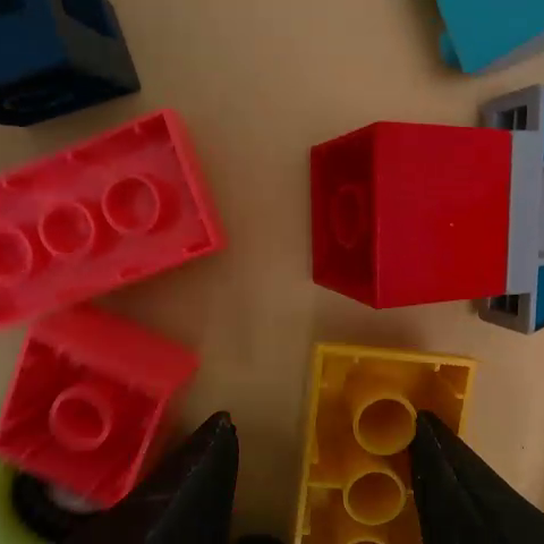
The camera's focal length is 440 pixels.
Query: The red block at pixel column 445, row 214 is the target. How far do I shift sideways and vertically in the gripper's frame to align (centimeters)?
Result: right 2.3, then up 4.7
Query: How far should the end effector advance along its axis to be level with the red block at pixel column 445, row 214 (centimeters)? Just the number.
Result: 0.7
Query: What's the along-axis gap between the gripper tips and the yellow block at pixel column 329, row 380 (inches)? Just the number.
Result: 0.4
